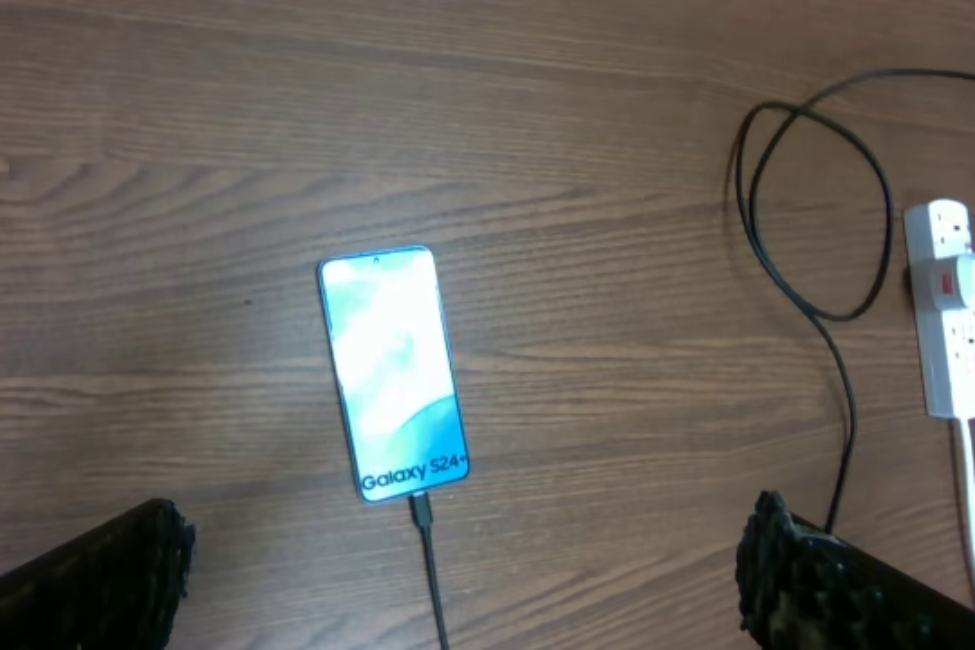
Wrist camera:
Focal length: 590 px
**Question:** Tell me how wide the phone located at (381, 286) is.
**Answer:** Something like 7.5 centimetres.

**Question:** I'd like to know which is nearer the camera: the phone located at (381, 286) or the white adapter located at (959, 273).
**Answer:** the phone

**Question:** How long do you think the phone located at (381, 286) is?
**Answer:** My estimate is 15.7 centimetres.

